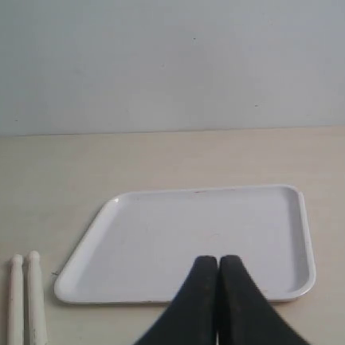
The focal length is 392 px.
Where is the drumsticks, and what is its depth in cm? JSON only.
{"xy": [38, 320], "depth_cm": 37.8}
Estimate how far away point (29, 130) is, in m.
0.823
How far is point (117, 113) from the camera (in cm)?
75.6
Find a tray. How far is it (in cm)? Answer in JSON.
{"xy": [105, 215], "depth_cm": 50.9}
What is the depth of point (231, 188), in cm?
52.2
